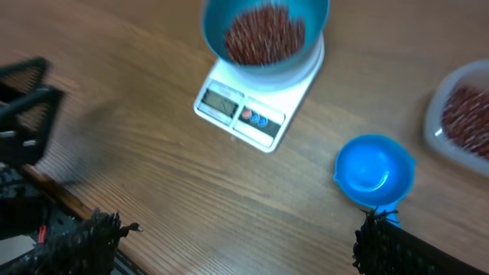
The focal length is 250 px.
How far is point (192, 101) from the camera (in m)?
0.438
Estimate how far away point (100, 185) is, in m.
0.452
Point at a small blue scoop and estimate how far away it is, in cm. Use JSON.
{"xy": [374, 169], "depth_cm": 33.8}
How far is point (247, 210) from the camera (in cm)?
37.7
